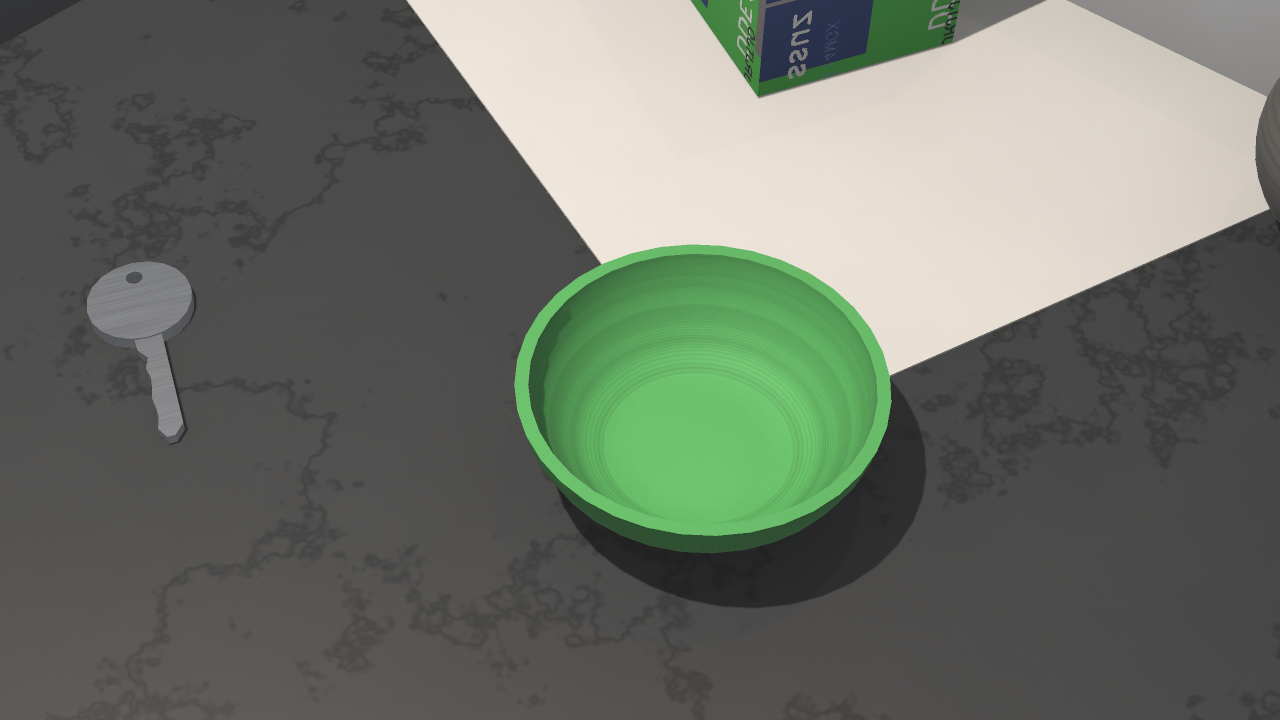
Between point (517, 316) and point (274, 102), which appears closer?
point (517, 316)

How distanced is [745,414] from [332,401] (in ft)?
0.32

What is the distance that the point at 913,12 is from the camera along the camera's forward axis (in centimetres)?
50.9

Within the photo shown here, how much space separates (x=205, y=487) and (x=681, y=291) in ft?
0.39

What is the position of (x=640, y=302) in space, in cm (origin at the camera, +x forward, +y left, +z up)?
(43.7, 0.0, 1.3)

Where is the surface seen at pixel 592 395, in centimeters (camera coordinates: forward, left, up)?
(43.1, 1.1, -0.8)

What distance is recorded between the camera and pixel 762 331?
0.44 meters

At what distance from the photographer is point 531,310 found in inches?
18.04

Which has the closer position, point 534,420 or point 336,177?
point 534,420

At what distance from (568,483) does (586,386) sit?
4.5 cm

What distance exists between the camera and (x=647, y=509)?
414mm

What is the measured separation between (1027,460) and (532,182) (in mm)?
147

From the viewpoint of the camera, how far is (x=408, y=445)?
1.413 feet

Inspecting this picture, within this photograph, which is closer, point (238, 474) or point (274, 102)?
point (238, 474)

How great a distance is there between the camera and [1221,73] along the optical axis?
20.41 inches

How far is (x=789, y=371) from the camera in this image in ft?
1.43

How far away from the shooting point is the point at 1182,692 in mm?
393
